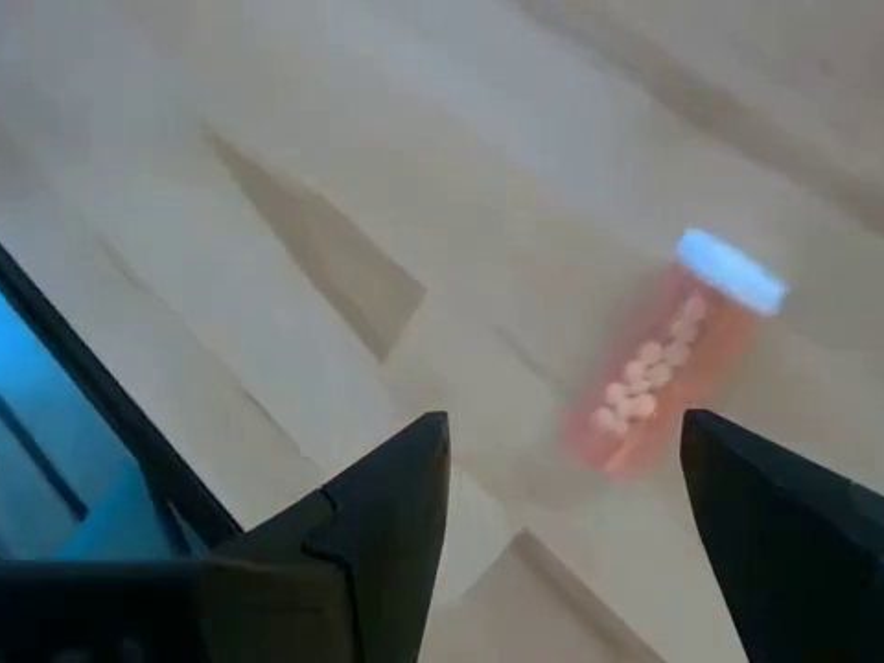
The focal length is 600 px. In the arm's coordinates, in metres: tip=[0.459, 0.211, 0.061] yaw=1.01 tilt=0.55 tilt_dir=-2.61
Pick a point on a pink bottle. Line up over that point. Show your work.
Pink bottle: at (721, 293)
Going straight down, the gripper lands at: (662, 378)
Offset right in the picture ≈ 0.014 m
Offset up in the picture ≈ 0.023 m
Picture right, in the arm's axes = (cos(yaw), sin(yaw)) = (cos(1.01), sin(1.01)) = (0.532, 0.847)
Picture up, in the arm's axes = (-sin(yaw), cos(yaw)) = (-0.847, 0.532)
Move = offset right · picture right + offset up · picture up = 0.014 · (0.532, 0.847) + 0.023 · (-0.847, 0.532) = (-0.012, 0.024) m
Goal = tip + move = (0.459, 0.211) + (-0.012, 0.024) = (0.447, 0.235) m
Length of the move = √((-0.012)² + 0.024²) = 0.027 m
Lined up to begin with (within 0.02 m)? 0.027 ≥ 0.02, so no
